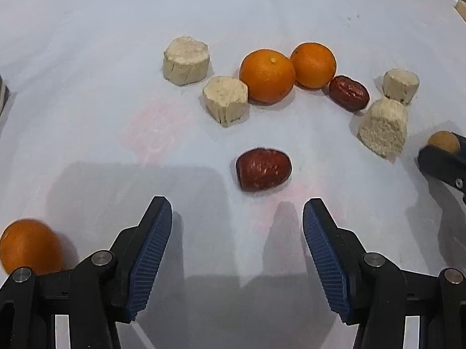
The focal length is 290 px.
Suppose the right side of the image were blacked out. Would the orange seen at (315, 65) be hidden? Yes
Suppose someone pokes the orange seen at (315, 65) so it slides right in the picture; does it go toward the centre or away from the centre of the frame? Away from the centre
